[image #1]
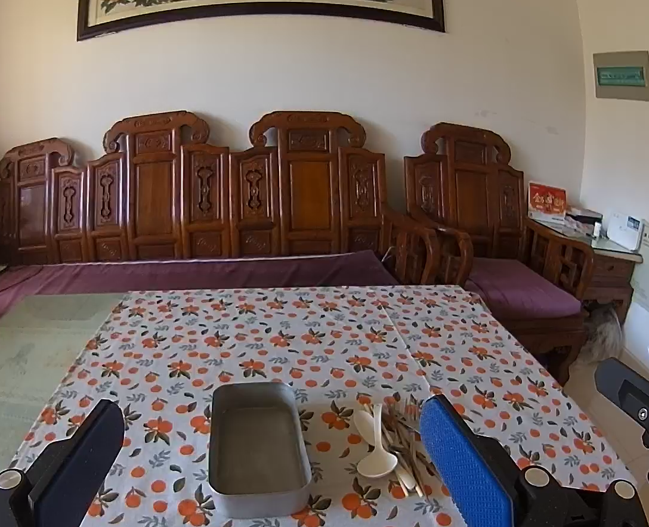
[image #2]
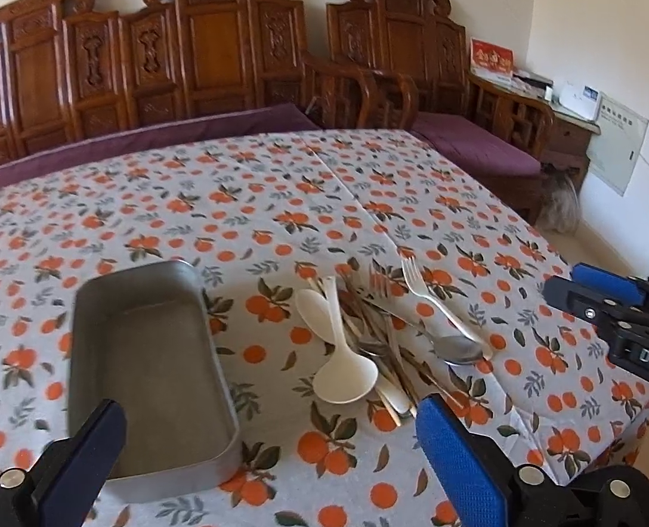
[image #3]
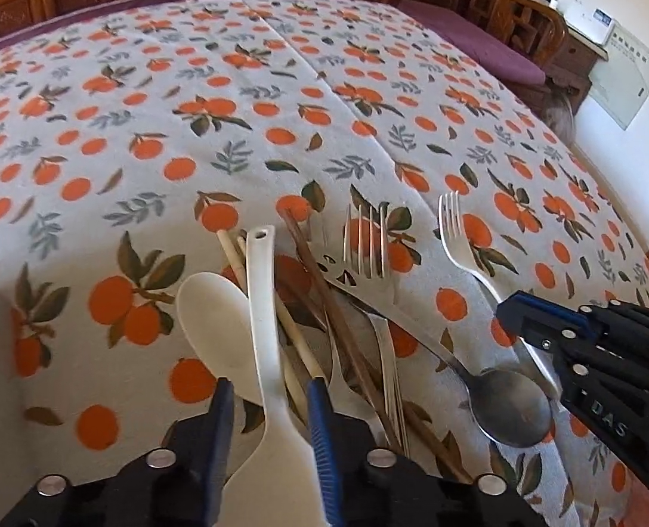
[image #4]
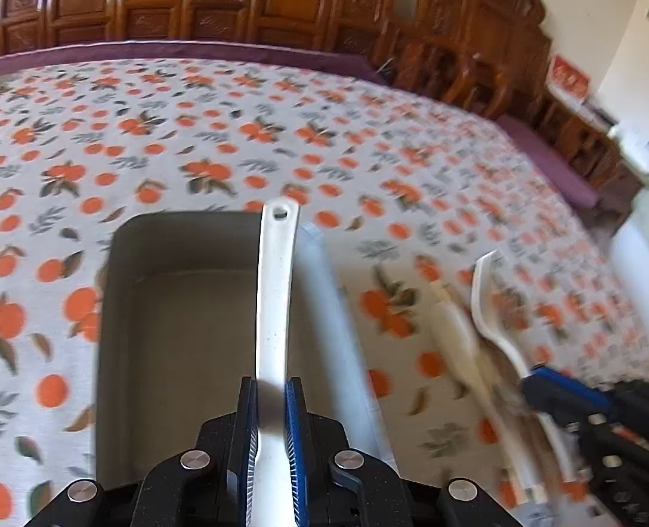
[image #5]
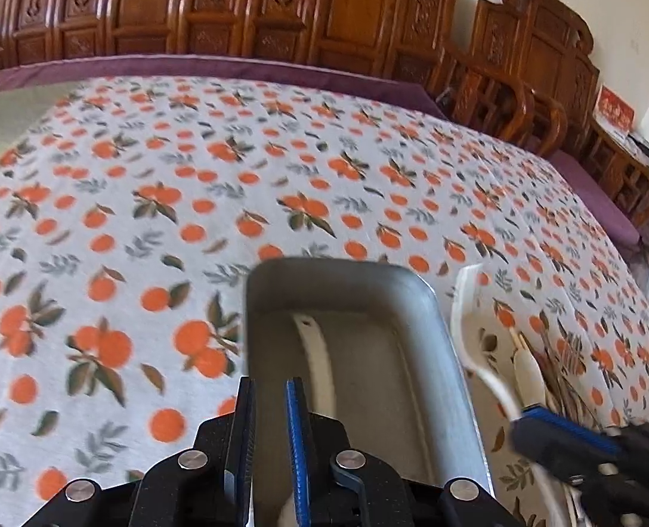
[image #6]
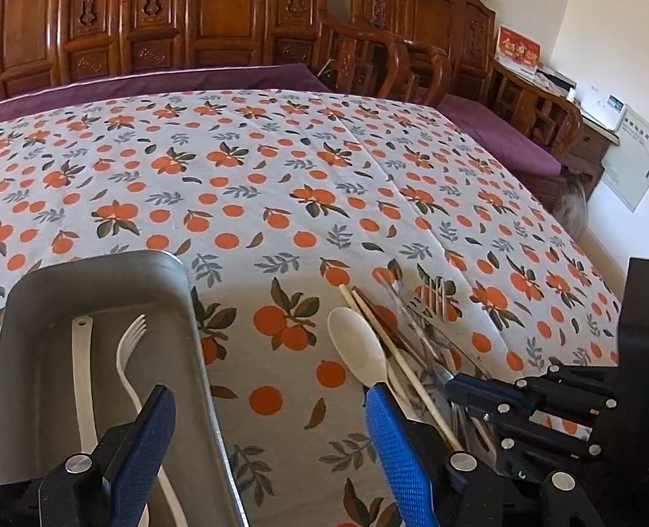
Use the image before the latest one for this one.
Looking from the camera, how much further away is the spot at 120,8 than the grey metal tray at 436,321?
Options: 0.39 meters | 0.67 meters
0.67 meters
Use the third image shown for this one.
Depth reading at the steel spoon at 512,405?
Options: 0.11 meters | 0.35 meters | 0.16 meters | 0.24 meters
0.16 meters
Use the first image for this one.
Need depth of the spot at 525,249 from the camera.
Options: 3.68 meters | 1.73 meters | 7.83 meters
1.73 meters
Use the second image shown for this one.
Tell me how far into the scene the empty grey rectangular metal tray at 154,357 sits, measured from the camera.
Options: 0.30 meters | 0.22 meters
0.30 meters
